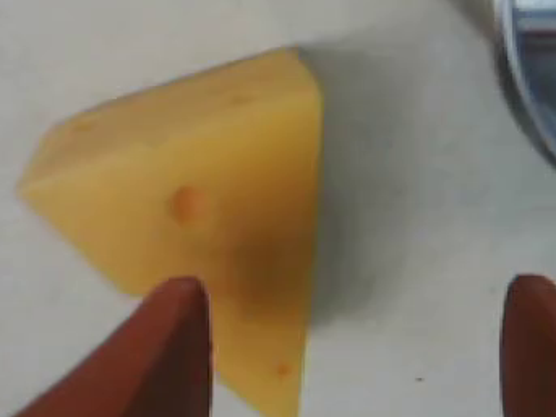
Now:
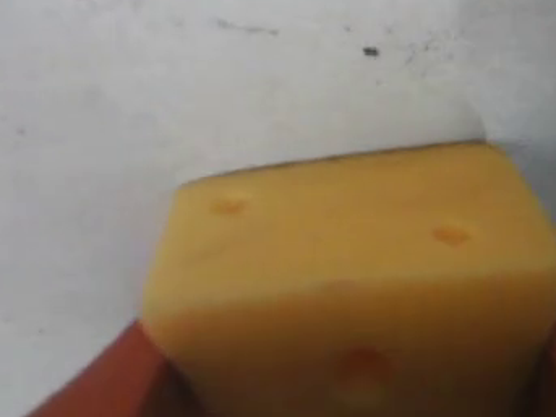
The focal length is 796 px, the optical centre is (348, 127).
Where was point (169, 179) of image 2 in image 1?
[58, 109]
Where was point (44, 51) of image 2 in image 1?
out of view
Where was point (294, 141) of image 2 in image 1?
[150, 64]
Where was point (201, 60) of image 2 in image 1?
[63, 8]
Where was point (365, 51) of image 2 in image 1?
out of view
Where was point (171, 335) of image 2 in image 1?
moved
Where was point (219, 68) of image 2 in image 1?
[79, 13]
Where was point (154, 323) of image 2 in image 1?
[44, 179]
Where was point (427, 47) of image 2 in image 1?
out of view
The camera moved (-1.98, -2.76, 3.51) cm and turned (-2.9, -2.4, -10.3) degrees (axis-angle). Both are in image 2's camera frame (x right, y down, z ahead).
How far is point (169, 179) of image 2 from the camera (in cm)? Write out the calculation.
Same point in image 1: (58, 109)
Lens distortion: small
Without the rotation = (58, 109) rotated by (2.9, 2.4, 10.3) degrees = (105, 21)
Disparity in y = 21 − 179 = -158 px
Pixels from centre = 21 − 127 = -106 px
Depth = (focal length × move down − pixels from centre × move ahead) / disparity = (796 × (-2.76) − (-106) × 3.51) / (-158) = (-2196.96 − (-372.06)) / (-158) = -1824.9 / (-158) = 11.6 cm
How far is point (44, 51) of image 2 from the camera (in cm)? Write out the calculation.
Same point in image 1: out of view, so can't triangulate
Estimated depth ≈ 10.6 cm
